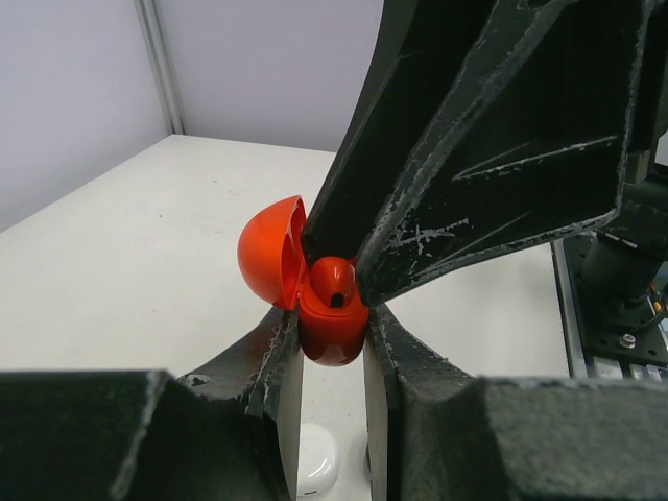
Input: Taking the surface at [392, 223] as the reference, how far behind it is the surface at [290, 227] in depth? I need it in centimeters.
Output: Roughly 2.1 centimeters.
Input: camera to the surface at [452, 291] distance pls
I need it in centimeters.
Output: Roughly 44.3 centimeters.
Input: which is deeper the surface at [170, 241] or the surface at [451, 374]
Output: The surface at [170, 241].
Input: Not the pixel distance, the real one: how far is the surface at [290, 227] from the surface at [170, 241]? I need it in centimeters.
Output: Roughly 45.3 centimeters.
